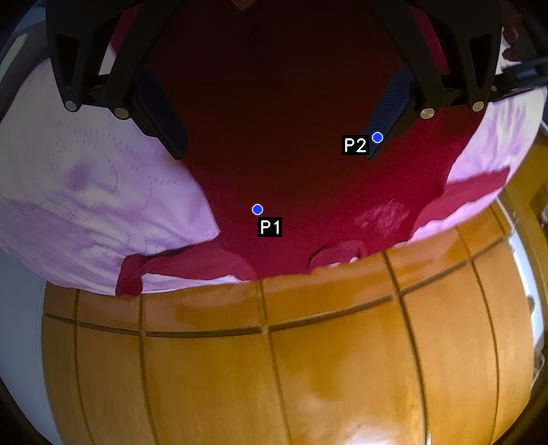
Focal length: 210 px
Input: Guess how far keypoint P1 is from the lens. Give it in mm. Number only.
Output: 269
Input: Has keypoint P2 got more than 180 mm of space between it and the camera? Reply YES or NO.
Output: NO.
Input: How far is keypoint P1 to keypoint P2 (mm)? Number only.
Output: 197
